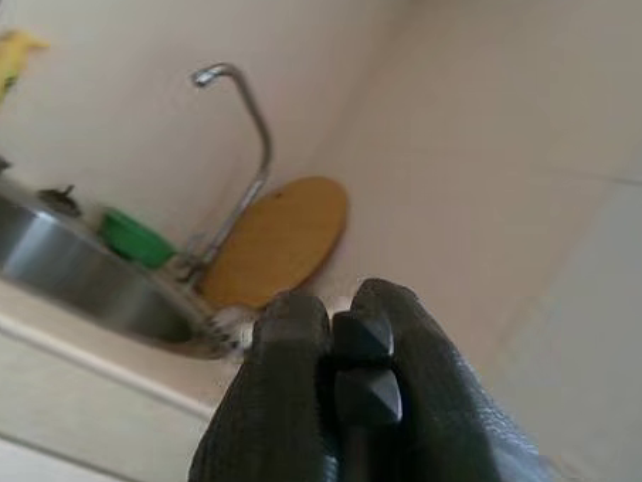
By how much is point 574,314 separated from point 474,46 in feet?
1.738

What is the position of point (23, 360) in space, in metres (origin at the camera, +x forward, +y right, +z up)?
(0.378, -0.207, -0.083)

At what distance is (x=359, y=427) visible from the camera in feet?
0.209

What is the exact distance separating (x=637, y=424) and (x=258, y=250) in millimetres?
597

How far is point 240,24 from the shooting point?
95.1cm

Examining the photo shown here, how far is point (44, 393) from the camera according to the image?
15.28 inches

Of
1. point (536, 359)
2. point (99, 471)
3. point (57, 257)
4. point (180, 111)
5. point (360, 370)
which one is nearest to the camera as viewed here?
point (360, 370)

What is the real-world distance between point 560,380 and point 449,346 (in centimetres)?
46.3

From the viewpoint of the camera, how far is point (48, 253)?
2.517 ft

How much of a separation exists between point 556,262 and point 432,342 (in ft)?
1.750

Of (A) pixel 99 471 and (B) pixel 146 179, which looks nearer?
(A) pixel 99 471

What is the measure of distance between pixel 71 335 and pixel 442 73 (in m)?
0.711

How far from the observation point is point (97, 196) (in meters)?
0.912

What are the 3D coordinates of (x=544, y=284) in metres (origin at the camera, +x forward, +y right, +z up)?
(0.556, 0.214, -0.042)

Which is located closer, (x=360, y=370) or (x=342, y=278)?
(x=360, y=370)

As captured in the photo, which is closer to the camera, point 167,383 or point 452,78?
point 167,383

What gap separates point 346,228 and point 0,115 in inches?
21.60

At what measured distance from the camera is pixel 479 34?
0.908 metres

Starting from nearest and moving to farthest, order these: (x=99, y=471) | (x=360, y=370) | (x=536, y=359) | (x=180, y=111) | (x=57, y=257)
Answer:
(x=360, y=370) → (x=99, y=471) → (x=536, y=359) → (x=57, y=257) → (x=180, y=111)

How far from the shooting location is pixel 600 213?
56.3 cm

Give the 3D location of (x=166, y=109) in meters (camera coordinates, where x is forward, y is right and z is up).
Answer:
(0.928, -0.256, 0.215)

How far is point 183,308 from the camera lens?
29.55 inches

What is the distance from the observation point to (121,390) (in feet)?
1.347
